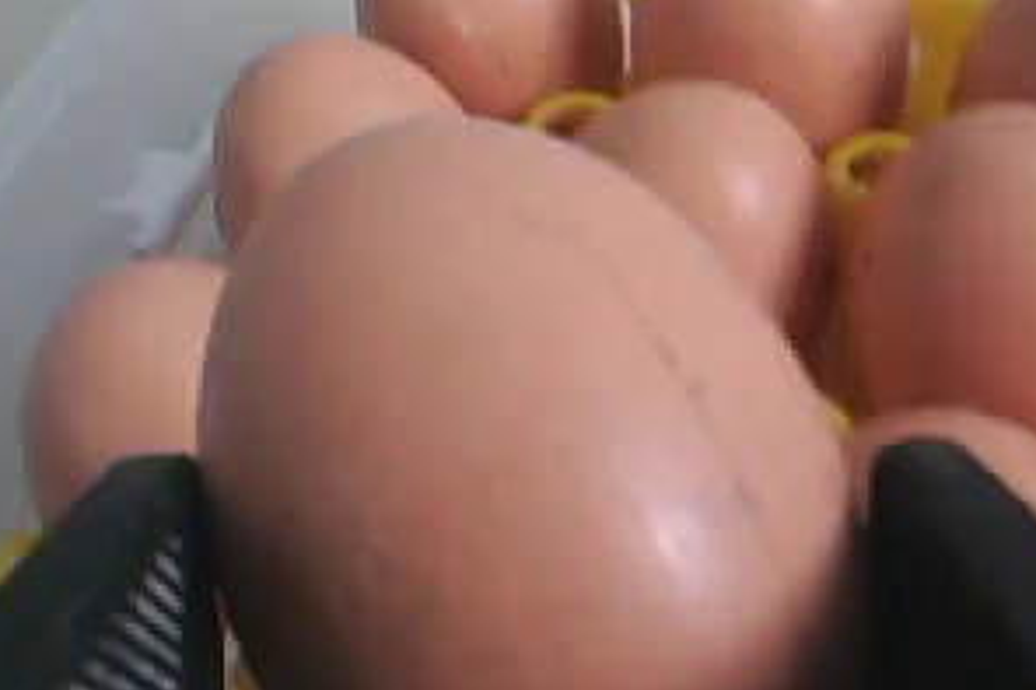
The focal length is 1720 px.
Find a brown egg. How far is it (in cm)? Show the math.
Position in the image: (523, 460)
Edges: (257, 672), (820, 404)
Apparent span = √((820 - 257)² + (672 - 404)²) = 624 px
Physical span ≈ 3.9 cm
Distance = focal length × physical span / apparent span = 1720 × 3.9 / 624 = 10.8 cm
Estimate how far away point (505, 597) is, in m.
0.096
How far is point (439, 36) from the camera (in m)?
0.269
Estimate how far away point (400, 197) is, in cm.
11.1
